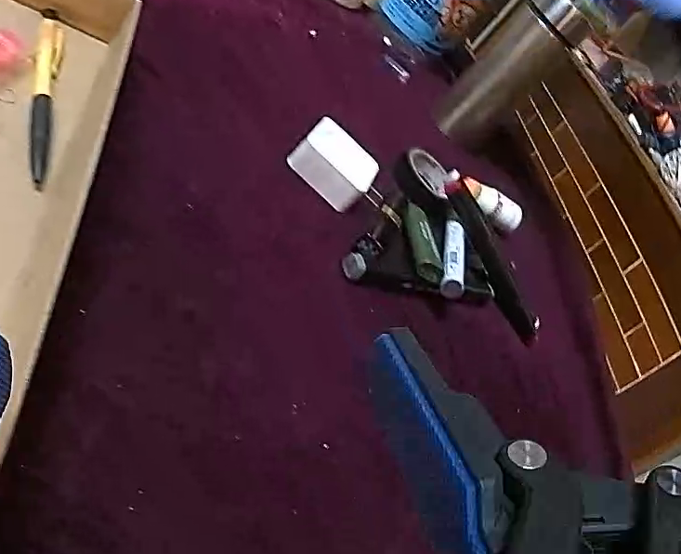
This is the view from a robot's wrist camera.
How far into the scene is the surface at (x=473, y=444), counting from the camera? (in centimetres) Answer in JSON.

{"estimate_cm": 9}

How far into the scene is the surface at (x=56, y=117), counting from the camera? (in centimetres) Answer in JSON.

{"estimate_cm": 24}

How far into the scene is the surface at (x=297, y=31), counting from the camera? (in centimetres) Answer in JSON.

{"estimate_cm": 47}

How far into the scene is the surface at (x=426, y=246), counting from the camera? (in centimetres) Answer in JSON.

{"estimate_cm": 36}

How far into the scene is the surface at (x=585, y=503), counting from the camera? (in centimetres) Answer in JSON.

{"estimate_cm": 8}

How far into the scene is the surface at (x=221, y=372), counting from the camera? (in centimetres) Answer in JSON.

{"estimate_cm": 23}

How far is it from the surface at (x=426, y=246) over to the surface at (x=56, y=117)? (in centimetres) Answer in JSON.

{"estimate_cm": 23}

